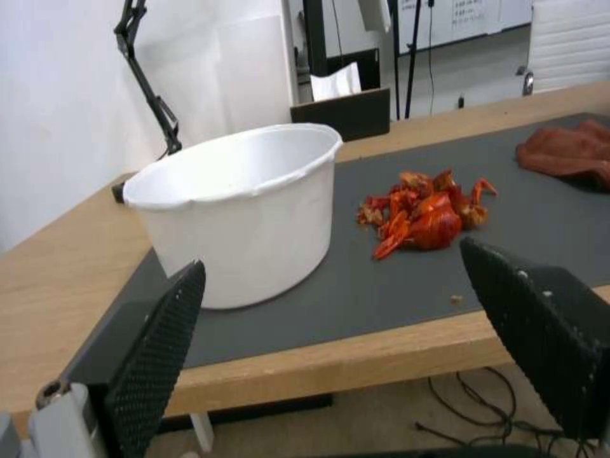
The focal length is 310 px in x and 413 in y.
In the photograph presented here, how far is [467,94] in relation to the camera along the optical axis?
8.465ft

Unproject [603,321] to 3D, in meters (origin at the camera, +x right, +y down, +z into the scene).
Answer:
(0.065, 0.014, 0.066)

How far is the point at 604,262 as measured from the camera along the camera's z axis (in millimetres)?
283

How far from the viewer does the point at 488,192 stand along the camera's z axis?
0.416m

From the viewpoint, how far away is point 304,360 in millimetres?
235

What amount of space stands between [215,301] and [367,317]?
13.5 centimetres

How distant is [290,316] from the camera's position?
10.82 inches

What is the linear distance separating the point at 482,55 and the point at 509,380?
2.083 metres

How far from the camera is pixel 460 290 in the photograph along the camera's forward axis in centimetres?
27.4

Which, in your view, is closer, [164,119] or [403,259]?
[403,259]

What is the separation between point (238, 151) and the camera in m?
0.436

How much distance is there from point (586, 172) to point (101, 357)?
1.731ft

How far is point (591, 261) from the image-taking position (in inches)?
11.21

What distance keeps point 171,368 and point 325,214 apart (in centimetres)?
23.6

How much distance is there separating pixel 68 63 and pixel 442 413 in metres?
1.343

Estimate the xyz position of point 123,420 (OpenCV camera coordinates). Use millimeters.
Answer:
(-38, 30, 65)

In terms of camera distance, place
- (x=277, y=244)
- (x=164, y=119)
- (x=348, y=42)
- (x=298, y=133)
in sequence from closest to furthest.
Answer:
1. (x=277, y=244)
2. (x=298, y=133)
3. (x=164, y=119)
4. (x=348, y=42)

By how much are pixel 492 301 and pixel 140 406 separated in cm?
9.9

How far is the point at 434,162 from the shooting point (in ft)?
1.760

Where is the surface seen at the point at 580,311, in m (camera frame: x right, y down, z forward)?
(0.062, 0.013, 0.069)

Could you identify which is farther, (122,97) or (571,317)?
(122,97)

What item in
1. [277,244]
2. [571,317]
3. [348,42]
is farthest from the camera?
[348,42]

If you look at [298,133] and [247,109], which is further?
[247,109]
